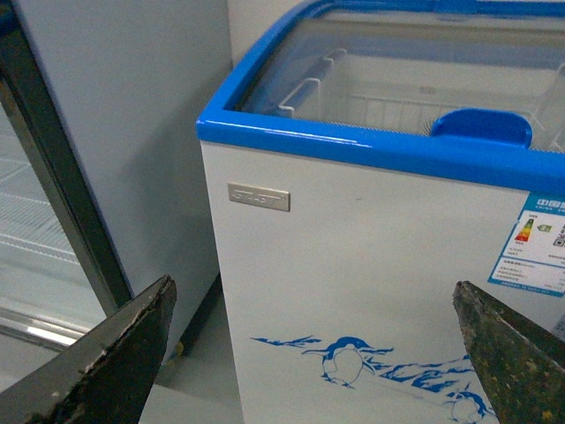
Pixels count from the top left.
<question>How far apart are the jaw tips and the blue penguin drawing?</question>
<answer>43.7cm</answer>
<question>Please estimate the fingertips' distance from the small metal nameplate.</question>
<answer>28.4cm</answer>
